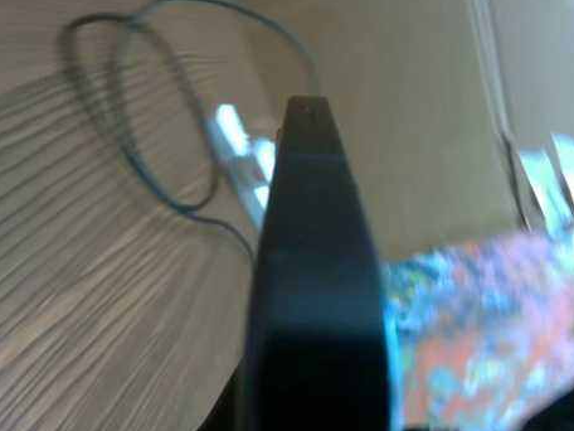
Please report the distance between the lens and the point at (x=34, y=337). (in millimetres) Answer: 198
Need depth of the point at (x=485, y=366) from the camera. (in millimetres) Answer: 1077
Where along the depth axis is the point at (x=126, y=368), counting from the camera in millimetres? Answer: 250
